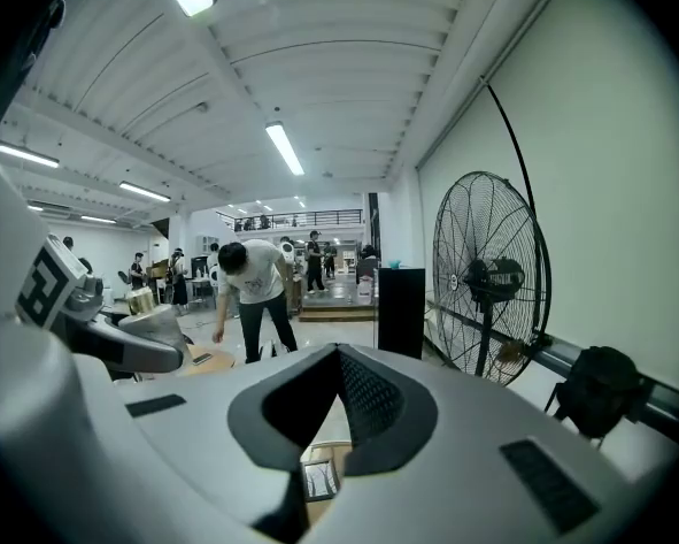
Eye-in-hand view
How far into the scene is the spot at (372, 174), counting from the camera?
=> Approx. 339.4 centimeters.
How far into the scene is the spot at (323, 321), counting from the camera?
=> Approx. 331.9 centimeters.
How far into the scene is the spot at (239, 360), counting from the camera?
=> Approx. 188.1 centimeters.
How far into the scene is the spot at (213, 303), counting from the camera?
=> Approx. 420.4 centimeters.
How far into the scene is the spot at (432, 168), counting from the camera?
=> Approx. 202.9 centimeters.
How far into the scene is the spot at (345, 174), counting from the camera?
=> Approx. 341.0 centimeters.
